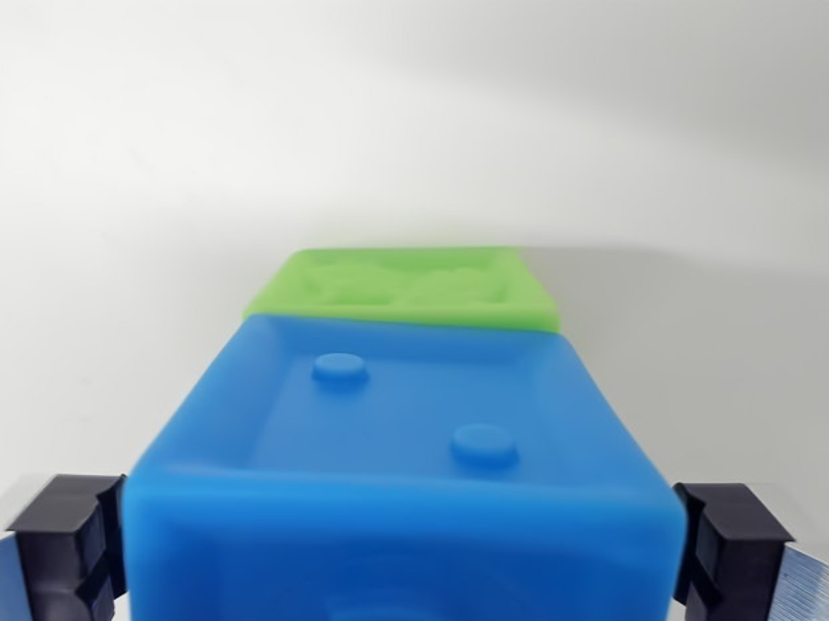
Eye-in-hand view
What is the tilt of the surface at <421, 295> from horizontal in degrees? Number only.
90
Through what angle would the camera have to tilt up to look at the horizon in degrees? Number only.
74
